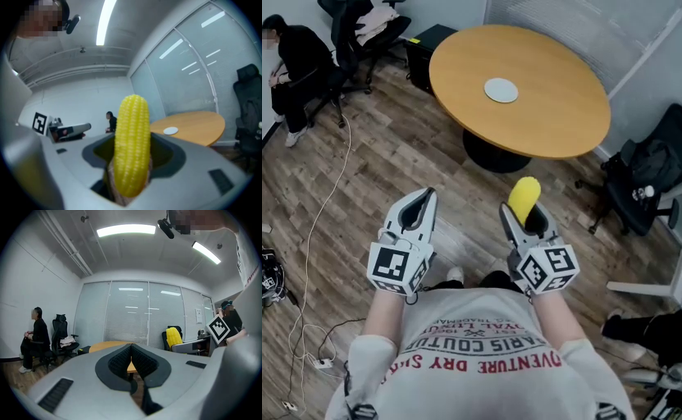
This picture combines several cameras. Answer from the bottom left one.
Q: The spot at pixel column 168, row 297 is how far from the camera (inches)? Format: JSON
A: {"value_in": 59.5}
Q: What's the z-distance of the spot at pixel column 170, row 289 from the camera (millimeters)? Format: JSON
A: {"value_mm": 1557}
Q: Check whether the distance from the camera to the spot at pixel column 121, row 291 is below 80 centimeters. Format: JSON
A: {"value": false}
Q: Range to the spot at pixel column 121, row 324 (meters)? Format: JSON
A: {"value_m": 1.449}
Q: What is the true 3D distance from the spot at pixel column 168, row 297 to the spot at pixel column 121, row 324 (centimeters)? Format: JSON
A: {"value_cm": 142.7}
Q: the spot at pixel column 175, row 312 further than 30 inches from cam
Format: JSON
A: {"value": true}
